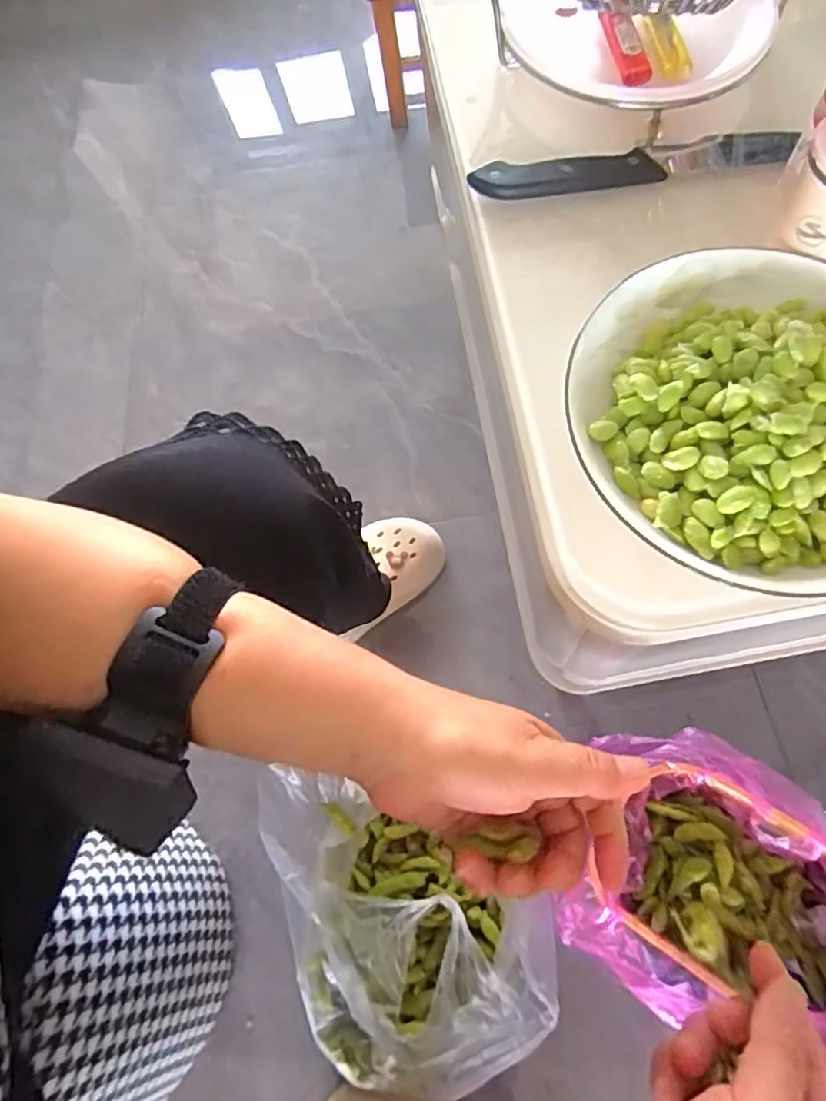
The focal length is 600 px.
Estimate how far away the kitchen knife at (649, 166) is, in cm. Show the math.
Opposite edges: (468, 185), (793, 147)
Real span parallel to the image plane ≈ 20.7 cm
Span in pixels = √((793 - 468)² + (185 - 147)²) = 327 px
Distance from the camera = focal length · real span / span in pixels = 600 · 20.7 / 327 = 38.0 cm
